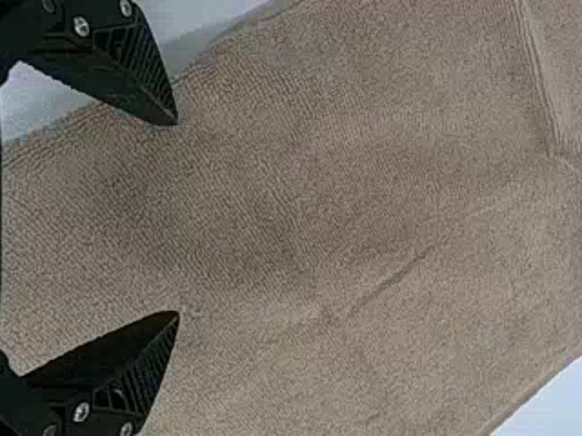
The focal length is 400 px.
distance camera to the surface at x=10, y=342	7 inches
the surface at x=199, y=180 vs the surface at x=561, y=224 nearer	the surface at x=199, y=180
the surface at x=188, y=178 depth from viewpoint	8 inches
closest between the surface at x=211, y=346 and the surface at x=24, y=117	the surface at x=24, y=117
spatial distance the surface at x=211, y=346 to the surface at x=561, y=224	10 inches
camera range to the surface at x=4, y=286	7 inches
